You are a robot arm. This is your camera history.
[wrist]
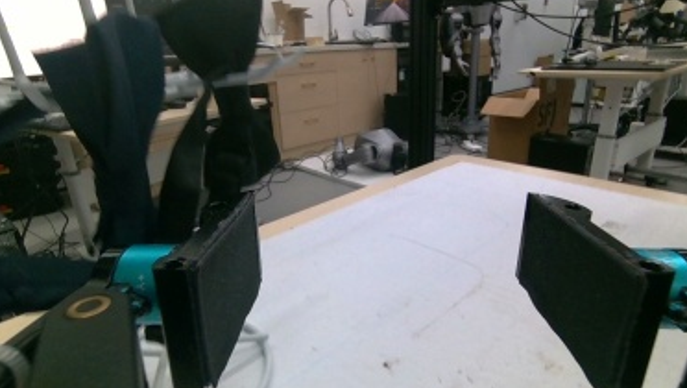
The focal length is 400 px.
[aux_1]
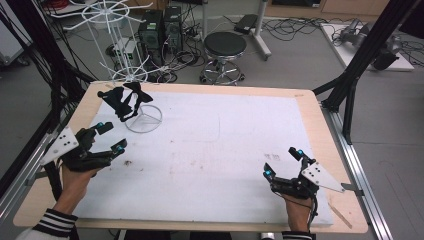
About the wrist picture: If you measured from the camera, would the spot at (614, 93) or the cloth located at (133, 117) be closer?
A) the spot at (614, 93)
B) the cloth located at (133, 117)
B)
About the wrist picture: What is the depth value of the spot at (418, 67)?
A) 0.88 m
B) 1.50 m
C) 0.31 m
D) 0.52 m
B)
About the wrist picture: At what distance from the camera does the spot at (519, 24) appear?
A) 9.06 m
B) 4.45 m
B)
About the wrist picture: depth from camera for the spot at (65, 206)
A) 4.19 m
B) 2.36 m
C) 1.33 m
B)
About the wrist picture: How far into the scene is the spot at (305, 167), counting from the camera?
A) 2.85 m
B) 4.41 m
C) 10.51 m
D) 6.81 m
A)
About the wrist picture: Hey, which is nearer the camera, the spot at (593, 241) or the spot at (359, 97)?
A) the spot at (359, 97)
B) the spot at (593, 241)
B)
